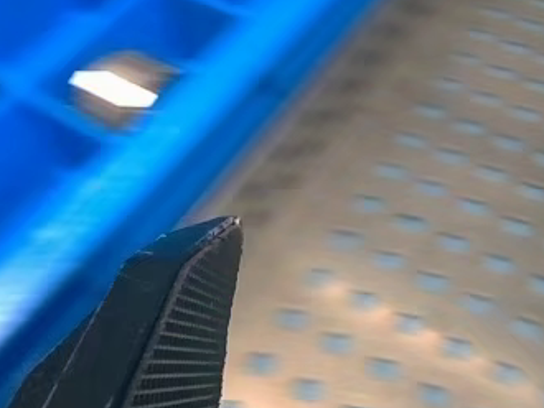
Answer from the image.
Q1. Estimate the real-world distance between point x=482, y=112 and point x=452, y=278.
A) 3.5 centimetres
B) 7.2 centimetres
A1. B)

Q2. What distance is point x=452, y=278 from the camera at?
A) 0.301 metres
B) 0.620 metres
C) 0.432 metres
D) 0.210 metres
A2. D)

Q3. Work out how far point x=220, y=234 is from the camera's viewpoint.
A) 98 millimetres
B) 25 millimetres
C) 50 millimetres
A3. A)

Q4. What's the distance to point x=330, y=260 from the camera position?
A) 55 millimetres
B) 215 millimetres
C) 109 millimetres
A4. B)

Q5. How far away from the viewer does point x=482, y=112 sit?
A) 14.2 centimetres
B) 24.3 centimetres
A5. B)

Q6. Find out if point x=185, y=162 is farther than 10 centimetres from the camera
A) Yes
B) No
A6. A)

